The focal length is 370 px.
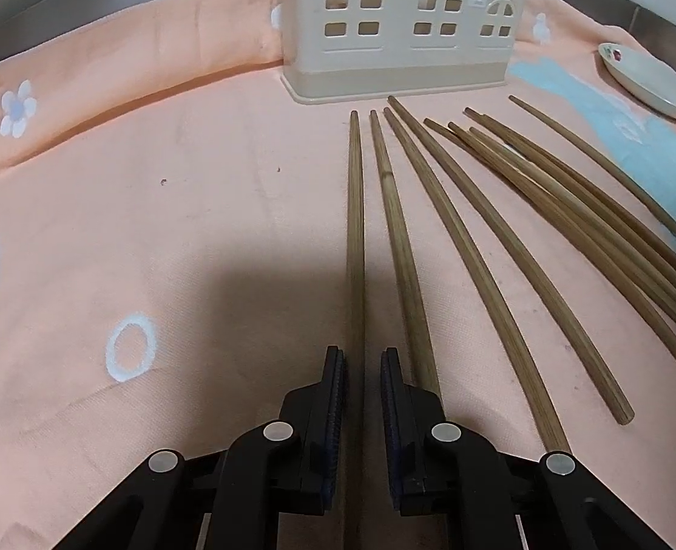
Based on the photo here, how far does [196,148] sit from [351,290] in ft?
0.442

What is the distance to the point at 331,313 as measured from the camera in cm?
14.1

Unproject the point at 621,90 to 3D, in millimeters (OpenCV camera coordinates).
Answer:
(341, -224, 317)

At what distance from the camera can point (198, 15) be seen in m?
0.219

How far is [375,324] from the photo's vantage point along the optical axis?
0.455 ft

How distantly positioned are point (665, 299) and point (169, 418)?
0.235 m

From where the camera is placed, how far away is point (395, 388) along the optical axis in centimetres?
9.6

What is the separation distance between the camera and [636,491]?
0.091 m

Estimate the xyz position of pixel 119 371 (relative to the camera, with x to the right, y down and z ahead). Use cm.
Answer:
(-8.5, 3.7, 12.4)

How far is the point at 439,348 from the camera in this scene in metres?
0.133

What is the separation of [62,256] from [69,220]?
0.028 meters

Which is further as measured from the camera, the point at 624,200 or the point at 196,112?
the point at 196,112

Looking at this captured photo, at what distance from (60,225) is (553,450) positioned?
25.9 centimetres

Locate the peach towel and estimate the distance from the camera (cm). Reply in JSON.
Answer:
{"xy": [146, 207], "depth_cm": 17.5}

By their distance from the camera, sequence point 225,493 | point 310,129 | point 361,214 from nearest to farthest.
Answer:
point 225,493, point 361,214, point 310,129

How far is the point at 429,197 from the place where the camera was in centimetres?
18.2

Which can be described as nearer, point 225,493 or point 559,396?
point 225,493

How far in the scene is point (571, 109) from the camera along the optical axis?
263mm
